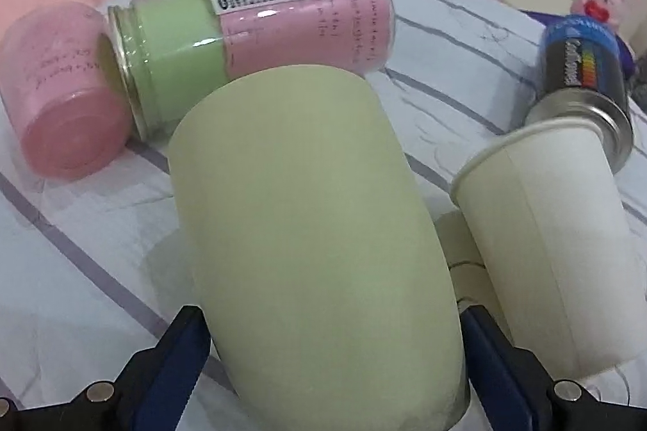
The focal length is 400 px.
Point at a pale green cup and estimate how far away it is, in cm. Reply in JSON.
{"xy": [313, 259], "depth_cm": 8.9}
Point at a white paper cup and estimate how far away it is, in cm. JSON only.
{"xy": [551, 247], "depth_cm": 11.7}
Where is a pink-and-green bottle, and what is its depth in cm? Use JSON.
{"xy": [249, 36], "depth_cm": 15.2}
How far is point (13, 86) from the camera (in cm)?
12.9
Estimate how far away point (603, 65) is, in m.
0.17
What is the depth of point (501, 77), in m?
0.24
